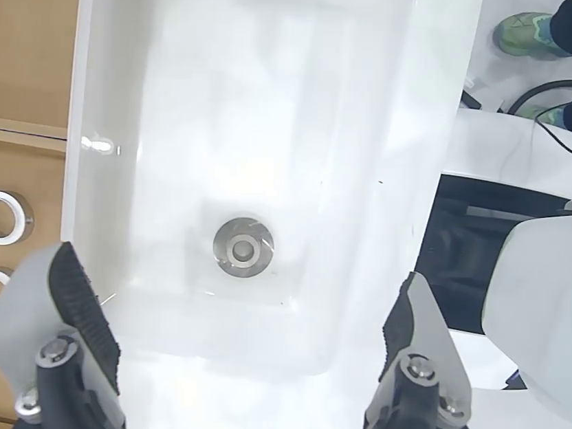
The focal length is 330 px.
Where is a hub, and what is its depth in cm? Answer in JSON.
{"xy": [243, 247], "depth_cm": 29.3}
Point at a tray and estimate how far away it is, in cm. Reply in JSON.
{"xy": [81, 100], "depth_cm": 20.1}
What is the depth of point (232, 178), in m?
0.296
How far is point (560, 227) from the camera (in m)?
0.278
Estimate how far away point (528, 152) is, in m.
0.606
